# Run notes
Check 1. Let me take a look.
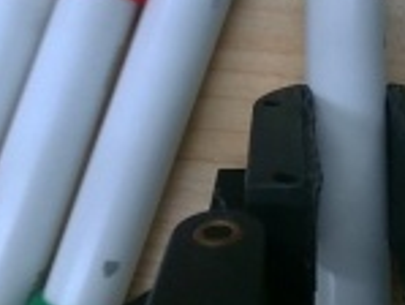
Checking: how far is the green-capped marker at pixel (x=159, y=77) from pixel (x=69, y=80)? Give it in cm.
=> 1.7 cm
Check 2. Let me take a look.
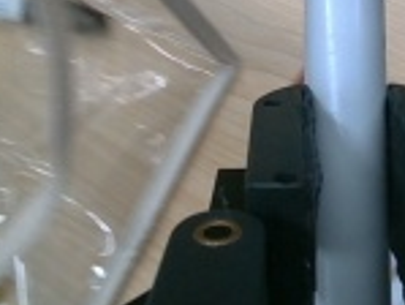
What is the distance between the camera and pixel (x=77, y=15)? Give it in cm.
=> 34.0 cm
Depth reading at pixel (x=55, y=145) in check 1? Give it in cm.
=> 11.7 cm
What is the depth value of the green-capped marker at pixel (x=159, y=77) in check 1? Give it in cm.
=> 11.1 cm
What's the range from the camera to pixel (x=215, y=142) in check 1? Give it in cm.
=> 12.2 cm
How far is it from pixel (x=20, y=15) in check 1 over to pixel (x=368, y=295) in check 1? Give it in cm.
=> 8.2 cm
